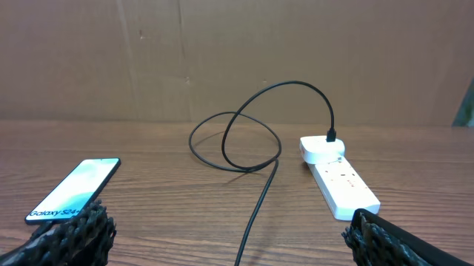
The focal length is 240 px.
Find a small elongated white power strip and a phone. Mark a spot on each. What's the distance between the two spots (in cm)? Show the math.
Small elongated white power strip: at (348, 194), depth ≈ 33.8 cm
Phone: at (79, 188), depth ≈ 39.2 cm
Difference in the image plane ≈ 41.5 cm
Depth difference = 39.2 − 33.8 = 5.4 cm
Total distance = √(difference in the image plane² + depth difference²) = √(41.5² + 5.4²) = 41.8 cm
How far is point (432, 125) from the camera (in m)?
0.596
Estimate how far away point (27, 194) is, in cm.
39.2
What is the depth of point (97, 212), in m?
0.085
